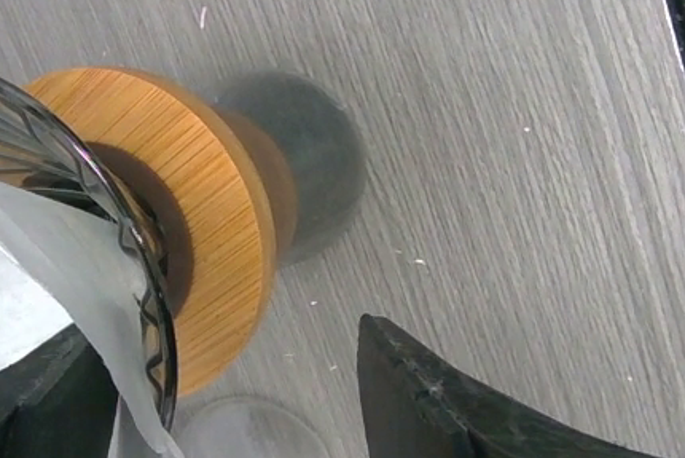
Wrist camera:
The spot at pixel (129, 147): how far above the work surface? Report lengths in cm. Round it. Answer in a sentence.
Relative to the work surface, the height of the spot at pixel (129, 147) is 15 centimeters.
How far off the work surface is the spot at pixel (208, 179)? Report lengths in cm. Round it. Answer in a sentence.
Relative to the work surface, the height of the spot at pixel (208, 179) is 14 centimeters.
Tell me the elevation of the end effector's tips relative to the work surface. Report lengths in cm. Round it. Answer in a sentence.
The fingertips are 18 centimeters off the work surface.
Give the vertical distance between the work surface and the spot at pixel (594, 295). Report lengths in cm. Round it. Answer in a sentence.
Measured up from the work surface, the spot at pixel (594, 295) is at 0 centimeters.
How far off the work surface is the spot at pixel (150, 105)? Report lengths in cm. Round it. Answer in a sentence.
Relative to the work surface, the height of the spot at pixel (150, 105) is 14 centimeters.
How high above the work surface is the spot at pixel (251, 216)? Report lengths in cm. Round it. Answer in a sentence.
The spot at pixel (251, 216) is 14 centimeters above the work surface.
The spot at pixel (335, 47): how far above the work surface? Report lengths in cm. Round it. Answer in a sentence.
The spot at pixel (335, 47) is 0 centimeters above the work surface.
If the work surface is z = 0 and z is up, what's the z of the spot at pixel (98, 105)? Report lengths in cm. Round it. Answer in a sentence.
Relative to the work surface, the height of the spot at pixel (98, 105) is 15 centimeters.
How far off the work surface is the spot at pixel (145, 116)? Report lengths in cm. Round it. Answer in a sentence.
Measured up from the work surface, the spot at pixel (145, 116) is at 15 centimeters.
